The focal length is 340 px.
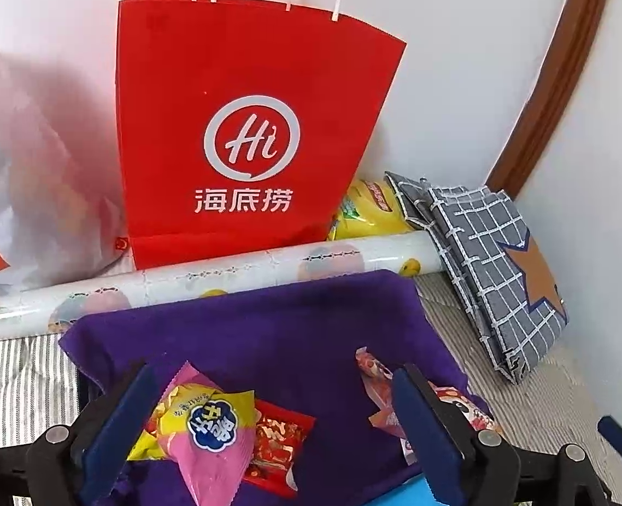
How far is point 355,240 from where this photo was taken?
0.387m

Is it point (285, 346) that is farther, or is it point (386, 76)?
point (285, 346)

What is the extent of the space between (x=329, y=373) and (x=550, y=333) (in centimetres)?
37.0

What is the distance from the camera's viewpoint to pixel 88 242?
0.900 feet

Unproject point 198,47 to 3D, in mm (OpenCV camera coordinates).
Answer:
(-75, -148, 198)

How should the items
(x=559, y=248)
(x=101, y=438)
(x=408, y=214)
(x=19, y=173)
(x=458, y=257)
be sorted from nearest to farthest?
(x=101, y=438), (x=19, y=173), (x=458, y=257), (x=408, y=214), (x=559, y=248)

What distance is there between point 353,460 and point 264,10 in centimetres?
35.8

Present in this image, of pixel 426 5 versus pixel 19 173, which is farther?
pixel 426 5

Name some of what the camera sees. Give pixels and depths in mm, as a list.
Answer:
- purple cloth [267, 331]: 315 mm
- red paper bag [251, 134]: 269 mm
- red packet [278, 446]: 220 mm
- rolled sheet [180, 281]: 282 mm

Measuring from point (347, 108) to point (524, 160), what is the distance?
517 millimetres

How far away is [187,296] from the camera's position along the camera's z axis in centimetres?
28.2

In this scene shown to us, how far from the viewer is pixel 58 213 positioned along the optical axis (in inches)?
8.88

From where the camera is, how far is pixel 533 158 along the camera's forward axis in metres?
0.566

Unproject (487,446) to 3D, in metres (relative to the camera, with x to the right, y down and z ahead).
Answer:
(0.046, 0.046, 0.065)

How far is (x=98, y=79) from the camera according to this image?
0.835 feet

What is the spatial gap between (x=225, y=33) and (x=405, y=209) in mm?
364

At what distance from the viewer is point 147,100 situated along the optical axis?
0.210m

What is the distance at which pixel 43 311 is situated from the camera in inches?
8.67
